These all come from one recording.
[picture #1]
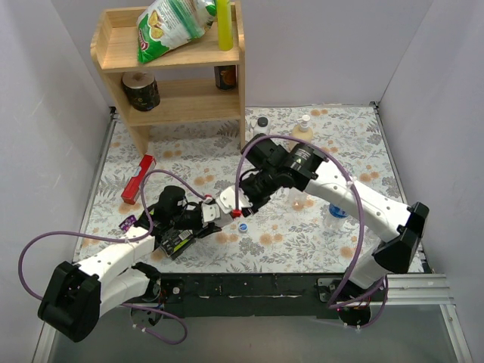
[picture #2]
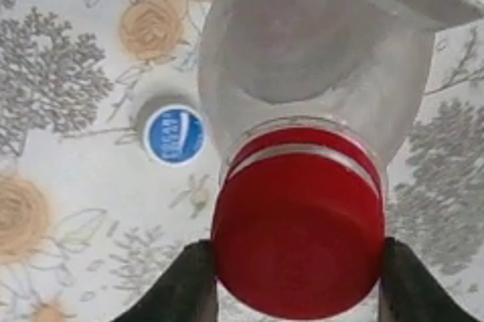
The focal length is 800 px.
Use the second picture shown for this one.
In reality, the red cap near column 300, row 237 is 1.2in wide.
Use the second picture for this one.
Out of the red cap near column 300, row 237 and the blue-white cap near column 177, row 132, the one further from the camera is the blue-white cap.
